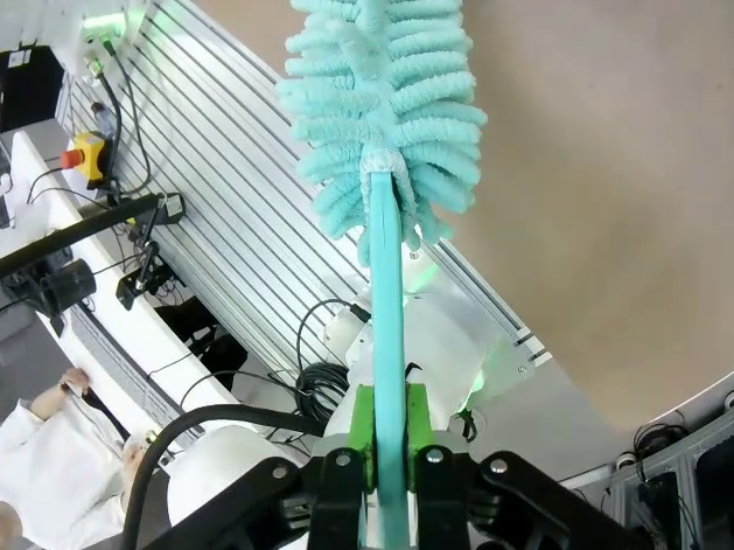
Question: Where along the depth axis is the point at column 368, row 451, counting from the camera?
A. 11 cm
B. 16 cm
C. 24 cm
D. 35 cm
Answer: A. 11 cm

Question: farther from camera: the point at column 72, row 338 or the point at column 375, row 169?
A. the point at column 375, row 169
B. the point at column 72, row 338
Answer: B. the point at column 72, row 338

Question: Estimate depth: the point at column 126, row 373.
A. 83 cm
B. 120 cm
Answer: A. 83 cm

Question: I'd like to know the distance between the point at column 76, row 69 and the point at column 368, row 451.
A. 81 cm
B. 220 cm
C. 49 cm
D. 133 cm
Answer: A. 81 cm

